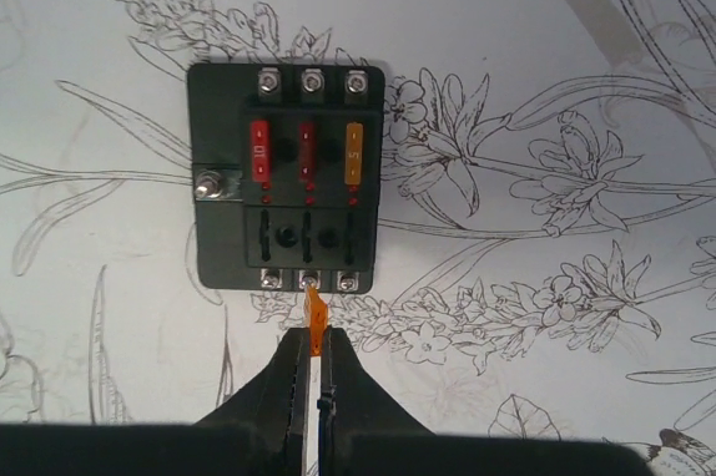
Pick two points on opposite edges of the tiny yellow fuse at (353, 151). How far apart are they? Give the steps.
Real span: about 1.9 cm
Opposite edges: (353, 185), (354, 122)
Span in pixels = sqrt((354 - 353)^2 + (185 - 122)^2) = 63 px
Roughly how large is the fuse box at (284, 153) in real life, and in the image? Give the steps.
Real span: about 8.3 cm
Opposite edges: (281, 290), (286, 65)
Span in pixels = sqrt((286 - 281)^2 + (290 - 65)^2) = 225 px
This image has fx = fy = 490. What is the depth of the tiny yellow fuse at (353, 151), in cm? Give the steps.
Depth = focal length * real span / span in pixels = 490 * 1.9 / 63 = 14.8 cm
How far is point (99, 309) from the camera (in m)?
0.211
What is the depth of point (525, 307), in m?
0.201
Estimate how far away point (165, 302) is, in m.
0.208
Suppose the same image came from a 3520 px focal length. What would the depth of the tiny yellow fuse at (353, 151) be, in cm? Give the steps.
Depth = focal length * real span / span in pixels = 3520 * 1.9 / 63 = 106.2 cm
